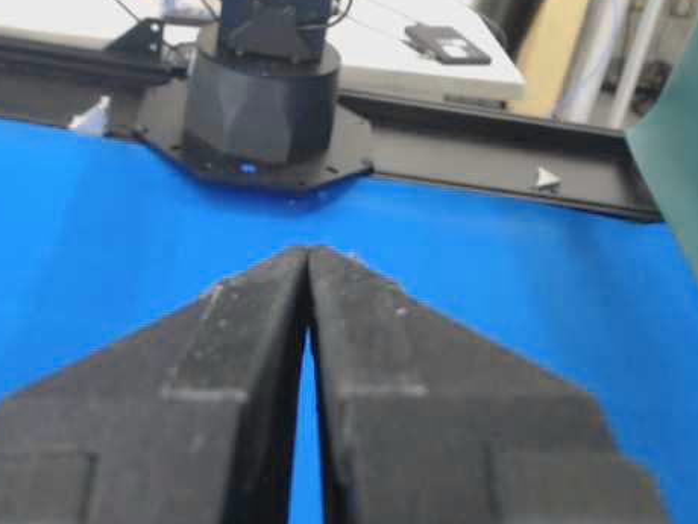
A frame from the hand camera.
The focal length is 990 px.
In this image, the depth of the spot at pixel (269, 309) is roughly 0.120 m.
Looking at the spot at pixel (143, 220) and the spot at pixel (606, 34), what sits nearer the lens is the spot at pixel (143, 220).
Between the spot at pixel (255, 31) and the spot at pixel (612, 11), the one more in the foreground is the spot at pixel (255, 31).
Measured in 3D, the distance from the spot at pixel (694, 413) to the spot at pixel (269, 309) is 0.573 m.
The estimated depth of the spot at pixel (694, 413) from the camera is 0.638 m.
